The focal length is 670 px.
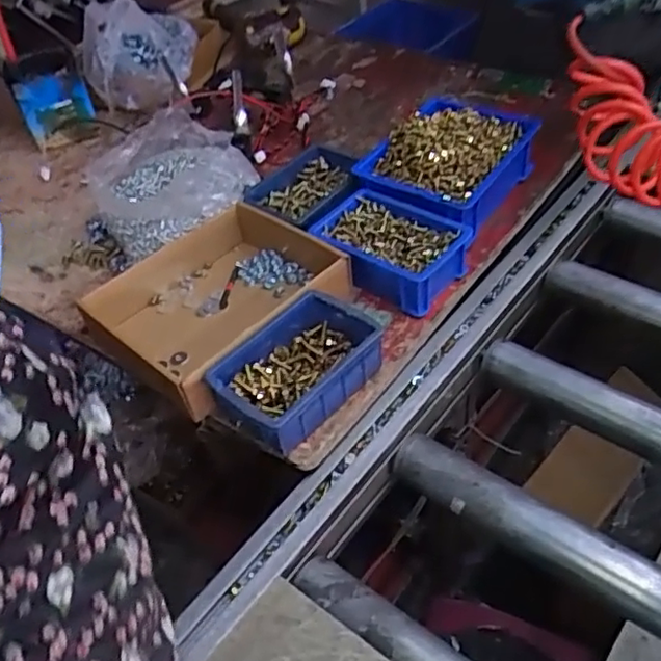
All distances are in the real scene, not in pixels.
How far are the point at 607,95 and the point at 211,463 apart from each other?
79.1 centimetres

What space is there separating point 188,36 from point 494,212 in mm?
576

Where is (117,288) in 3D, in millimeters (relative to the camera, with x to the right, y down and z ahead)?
(-223, -44, 708)

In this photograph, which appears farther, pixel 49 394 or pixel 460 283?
pixel 460 283

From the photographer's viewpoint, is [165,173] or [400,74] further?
[400,74]

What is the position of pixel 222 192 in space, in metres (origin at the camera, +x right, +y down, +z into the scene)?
(-0.121, -0.155, 0.758)

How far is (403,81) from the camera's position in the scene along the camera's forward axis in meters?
1.016

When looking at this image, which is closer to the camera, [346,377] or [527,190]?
[346,377]

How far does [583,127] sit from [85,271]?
0.568 metres

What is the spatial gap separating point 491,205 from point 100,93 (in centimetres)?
63.3

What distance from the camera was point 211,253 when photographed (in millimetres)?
757

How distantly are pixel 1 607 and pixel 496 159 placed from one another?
65.5cm

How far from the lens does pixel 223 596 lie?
0.528 metres

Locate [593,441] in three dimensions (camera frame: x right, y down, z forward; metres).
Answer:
(0.400, 0.168, 1.009)

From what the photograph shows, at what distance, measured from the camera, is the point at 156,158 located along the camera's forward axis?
2.707 feet

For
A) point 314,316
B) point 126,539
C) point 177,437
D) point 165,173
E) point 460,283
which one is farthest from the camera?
point 177,437

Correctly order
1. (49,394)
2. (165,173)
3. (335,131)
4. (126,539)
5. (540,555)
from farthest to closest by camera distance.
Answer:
(335,131) > (165,173) > (540,555) > (126,539) > (49,394)

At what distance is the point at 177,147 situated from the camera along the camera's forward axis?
82.7cm

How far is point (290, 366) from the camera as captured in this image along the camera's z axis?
626 millimetres

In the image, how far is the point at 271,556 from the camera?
542 mm

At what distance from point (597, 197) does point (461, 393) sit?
33.0cm

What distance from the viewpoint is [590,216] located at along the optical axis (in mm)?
848

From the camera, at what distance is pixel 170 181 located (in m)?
0.808
